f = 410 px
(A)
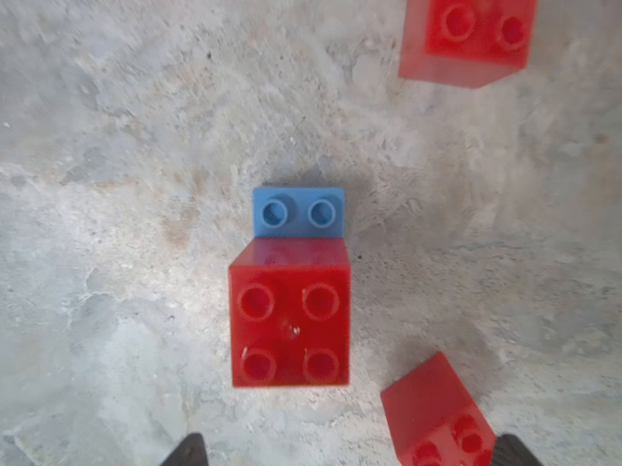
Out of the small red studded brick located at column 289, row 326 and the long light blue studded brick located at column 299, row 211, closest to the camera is the small red studded brick.
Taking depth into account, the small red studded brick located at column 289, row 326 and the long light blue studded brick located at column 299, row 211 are 0.045 m apart.
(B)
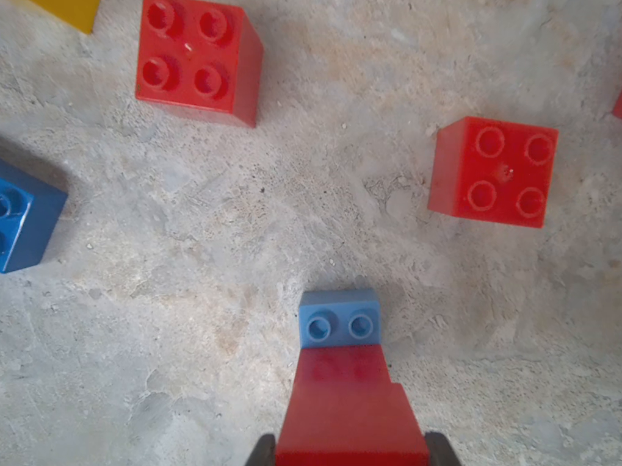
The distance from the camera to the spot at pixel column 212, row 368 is 0.187 m.
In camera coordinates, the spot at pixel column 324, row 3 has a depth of 0.163 m.
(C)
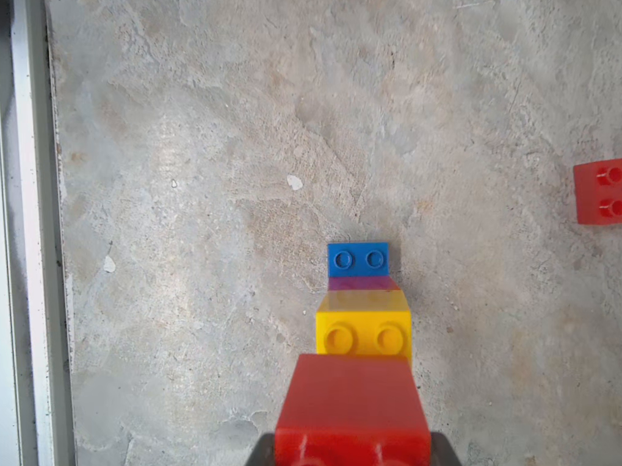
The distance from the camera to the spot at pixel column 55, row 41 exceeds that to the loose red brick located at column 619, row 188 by 0.036 m.
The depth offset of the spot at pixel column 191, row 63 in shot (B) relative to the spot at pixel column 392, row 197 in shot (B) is -0.038 m.
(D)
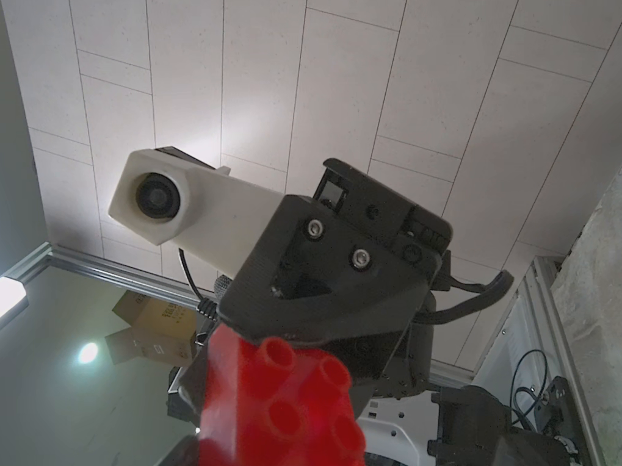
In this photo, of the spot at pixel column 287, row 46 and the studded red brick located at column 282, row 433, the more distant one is the spot at pixel column 287, row 46.
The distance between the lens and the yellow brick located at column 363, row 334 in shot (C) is 0.129 m.
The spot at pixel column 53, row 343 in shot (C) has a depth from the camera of 0.249 m.
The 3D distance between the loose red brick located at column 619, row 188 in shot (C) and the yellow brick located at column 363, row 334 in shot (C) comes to 0.176 m.
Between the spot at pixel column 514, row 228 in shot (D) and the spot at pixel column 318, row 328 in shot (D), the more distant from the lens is the spot at pixel column 514, row 228 in shot (D).
